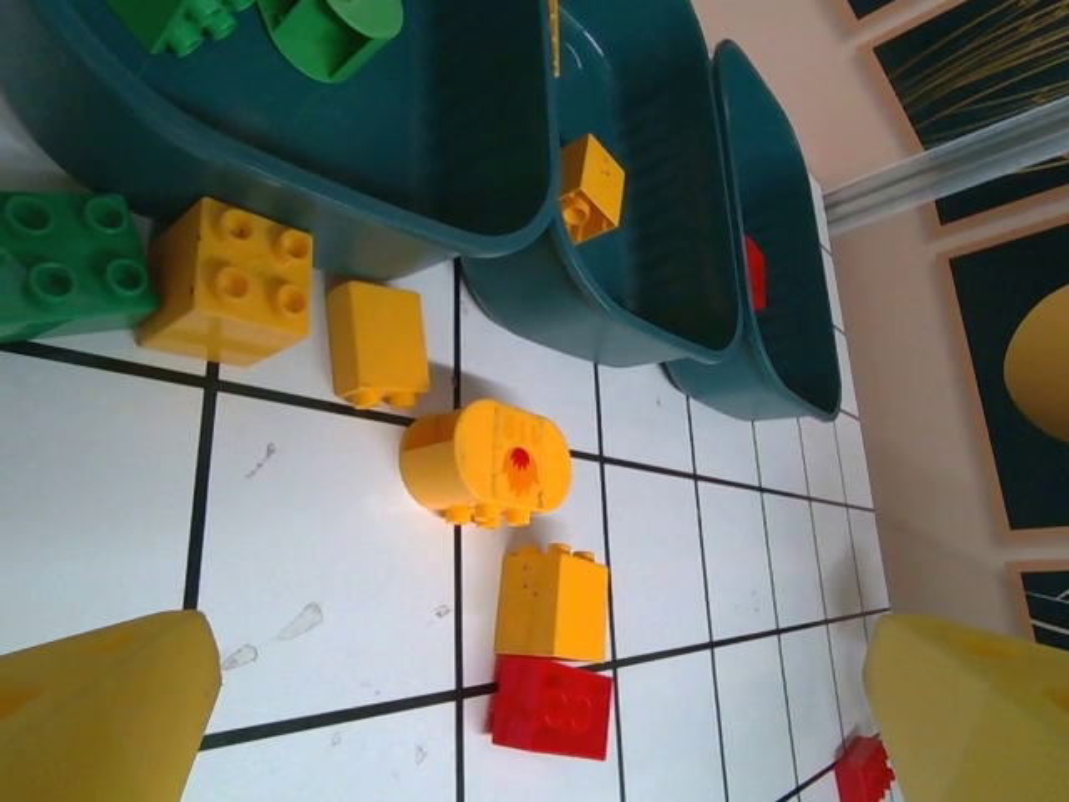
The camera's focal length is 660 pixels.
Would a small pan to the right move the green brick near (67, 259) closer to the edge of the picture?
yes
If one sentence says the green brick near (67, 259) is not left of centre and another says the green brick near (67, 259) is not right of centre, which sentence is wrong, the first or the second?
the first
